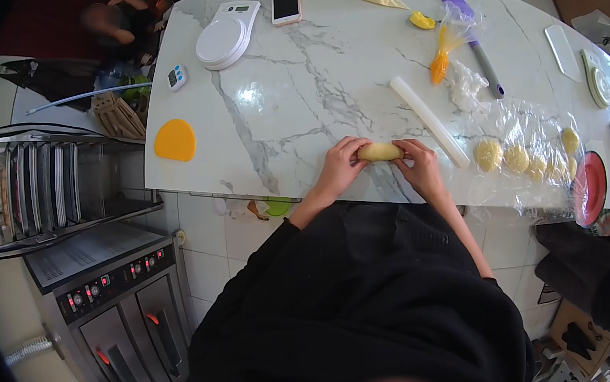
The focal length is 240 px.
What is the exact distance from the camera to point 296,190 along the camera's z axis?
0.494m

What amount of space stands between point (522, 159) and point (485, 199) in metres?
0.127

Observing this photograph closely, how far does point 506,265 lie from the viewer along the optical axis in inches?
44.33

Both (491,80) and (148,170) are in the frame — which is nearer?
(491,80)

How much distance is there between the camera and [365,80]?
1.443 ft

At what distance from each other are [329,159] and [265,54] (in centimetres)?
29.4

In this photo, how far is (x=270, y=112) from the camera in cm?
49.0

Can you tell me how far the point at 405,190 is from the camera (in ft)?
1.464

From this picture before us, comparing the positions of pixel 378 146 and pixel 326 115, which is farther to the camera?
pixel 326 115

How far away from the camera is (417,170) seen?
38.2 cm

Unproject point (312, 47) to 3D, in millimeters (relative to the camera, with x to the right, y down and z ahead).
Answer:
(9, -306, 453)

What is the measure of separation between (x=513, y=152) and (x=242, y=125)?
58.5 cm

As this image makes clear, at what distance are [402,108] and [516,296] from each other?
1.756m

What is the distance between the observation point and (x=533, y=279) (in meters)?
1.052

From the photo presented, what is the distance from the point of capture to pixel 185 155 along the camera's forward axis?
543mm

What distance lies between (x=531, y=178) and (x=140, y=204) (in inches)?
83.95

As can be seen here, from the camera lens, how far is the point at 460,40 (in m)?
0.362

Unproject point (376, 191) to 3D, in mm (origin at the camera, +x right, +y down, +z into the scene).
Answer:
(138, 0, 457)

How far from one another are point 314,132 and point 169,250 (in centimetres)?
136.7

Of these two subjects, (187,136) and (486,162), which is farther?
(187,136)

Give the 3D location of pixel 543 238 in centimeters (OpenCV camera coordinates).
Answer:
(148.4, 31.4, 93.5)
